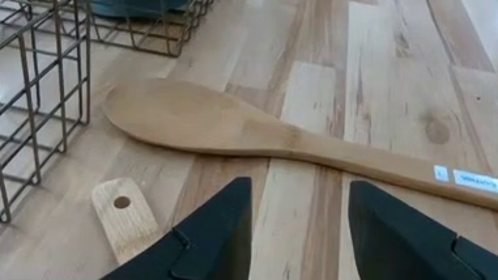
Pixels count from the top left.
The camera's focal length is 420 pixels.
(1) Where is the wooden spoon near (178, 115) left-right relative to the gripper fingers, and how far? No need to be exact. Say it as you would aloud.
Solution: left by seven centimetres
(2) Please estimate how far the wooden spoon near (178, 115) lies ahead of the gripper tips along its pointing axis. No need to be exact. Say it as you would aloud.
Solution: seventeen centimetres
